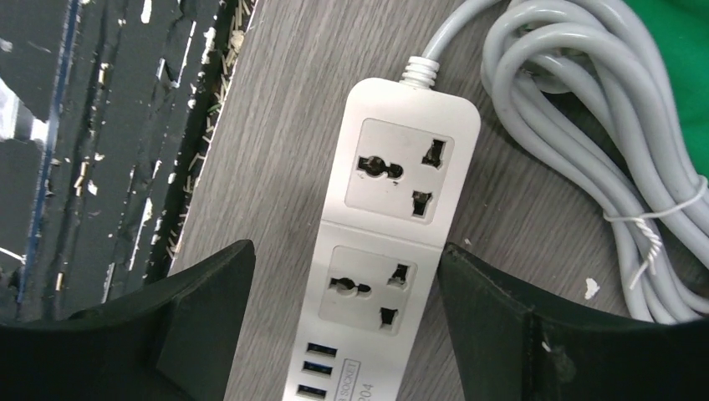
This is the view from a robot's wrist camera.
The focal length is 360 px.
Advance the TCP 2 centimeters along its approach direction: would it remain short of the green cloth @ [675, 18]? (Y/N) Y
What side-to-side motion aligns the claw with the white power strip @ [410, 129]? Probably 2.4 centimeters to the right.
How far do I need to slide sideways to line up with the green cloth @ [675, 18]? Looks like 11.6 centimeters to the right.
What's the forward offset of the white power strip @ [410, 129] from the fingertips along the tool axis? The white power strip @ [410, 129]: 2.0 centimeters.
